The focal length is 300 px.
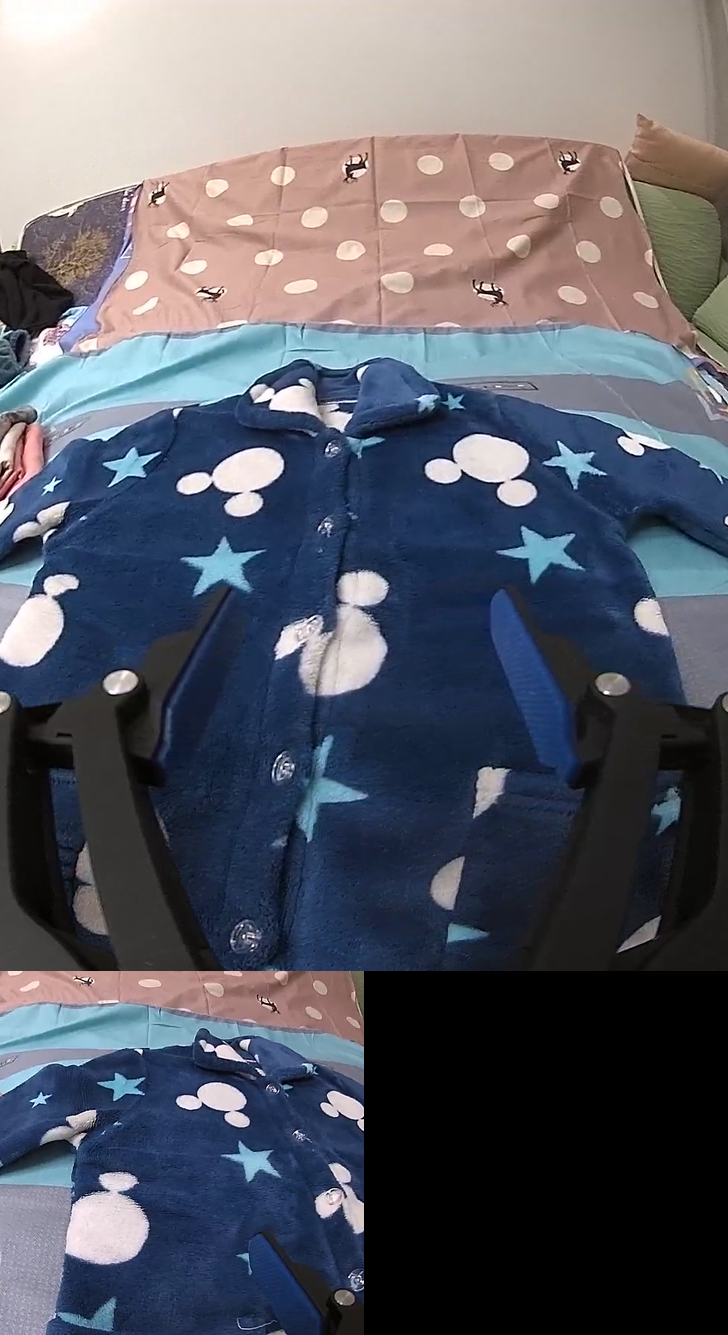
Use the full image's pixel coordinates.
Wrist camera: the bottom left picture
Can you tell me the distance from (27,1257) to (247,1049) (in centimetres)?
41.0

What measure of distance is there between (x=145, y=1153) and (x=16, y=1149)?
0.108m

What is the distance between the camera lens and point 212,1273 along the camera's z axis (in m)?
0.182

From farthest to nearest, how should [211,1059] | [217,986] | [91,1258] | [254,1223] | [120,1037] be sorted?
[217,986] > [120,1037] > [211,1059] > [254,1223] > [91,1258]

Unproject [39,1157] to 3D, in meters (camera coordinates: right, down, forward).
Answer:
(-0.117, 0.004, 0.229)

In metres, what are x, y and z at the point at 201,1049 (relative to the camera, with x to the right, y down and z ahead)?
(0.029, -0.134, 0.378)

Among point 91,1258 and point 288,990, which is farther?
point 288,990

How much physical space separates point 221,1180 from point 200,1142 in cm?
4.4

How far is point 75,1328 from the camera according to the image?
5.48 inches

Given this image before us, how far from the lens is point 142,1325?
150mm

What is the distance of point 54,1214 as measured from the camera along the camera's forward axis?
193mm

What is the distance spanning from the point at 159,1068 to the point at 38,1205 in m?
0.228

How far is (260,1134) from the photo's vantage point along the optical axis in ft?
0.934

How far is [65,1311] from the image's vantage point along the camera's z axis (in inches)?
5.73

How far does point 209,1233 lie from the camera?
0.202 metres

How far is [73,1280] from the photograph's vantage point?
0.528ft

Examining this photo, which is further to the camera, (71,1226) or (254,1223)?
(254,1223)

